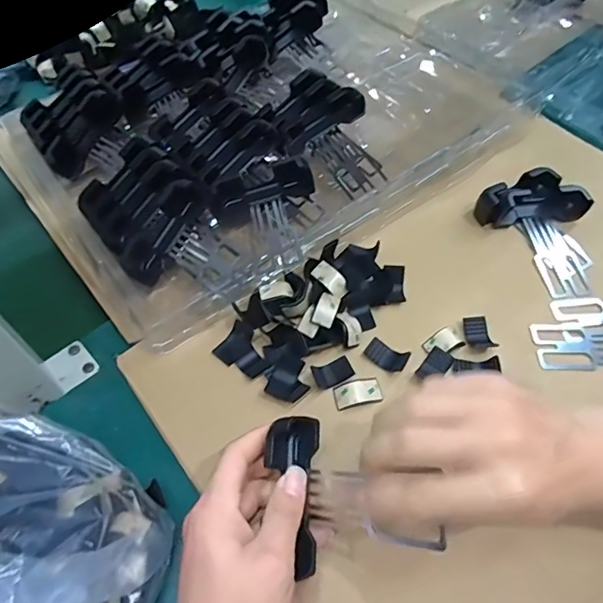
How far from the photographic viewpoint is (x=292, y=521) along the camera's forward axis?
0.294 m

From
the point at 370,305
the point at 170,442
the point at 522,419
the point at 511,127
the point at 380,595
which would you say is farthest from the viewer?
the point at 511,127

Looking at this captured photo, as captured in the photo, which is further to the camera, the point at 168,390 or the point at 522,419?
the point at 168,390

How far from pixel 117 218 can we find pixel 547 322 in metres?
0.408

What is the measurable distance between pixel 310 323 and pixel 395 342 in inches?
3.02

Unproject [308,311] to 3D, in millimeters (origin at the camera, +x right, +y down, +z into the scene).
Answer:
(6, 9, 425)

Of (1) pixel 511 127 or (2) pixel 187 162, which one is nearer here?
(2) pixel 187 162

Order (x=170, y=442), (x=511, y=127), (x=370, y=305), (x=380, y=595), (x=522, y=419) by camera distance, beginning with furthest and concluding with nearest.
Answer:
(x=511, y=127), (x=370, y=305), (x=170, y=442), (x=380, y=595), (x=522, y=419)

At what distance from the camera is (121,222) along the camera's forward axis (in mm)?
448

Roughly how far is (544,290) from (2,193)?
598mm

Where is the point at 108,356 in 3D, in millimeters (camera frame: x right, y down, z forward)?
(-169, 48, 419)

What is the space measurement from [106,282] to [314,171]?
0.779 feet

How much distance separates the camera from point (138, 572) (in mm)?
293

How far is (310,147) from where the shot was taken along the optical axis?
0.517 metres

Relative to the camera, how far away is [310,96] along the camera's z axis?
507 millimetres

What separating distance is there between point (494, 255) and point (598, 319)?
0.361 feet

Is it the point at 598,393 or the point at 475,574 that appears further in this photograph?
the point at 598,393

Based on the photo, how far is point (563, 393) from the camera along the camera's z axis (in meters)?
0.391

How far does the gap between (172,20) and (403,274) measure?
0.520 meters

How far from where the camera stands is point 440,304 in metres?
0.444

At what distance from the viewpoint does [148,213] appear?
0.457m

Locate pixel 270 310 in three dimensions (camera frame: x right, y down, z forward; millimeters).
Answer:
(-27, 8, 419)

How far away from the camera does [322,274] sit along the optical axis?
1.448 ft
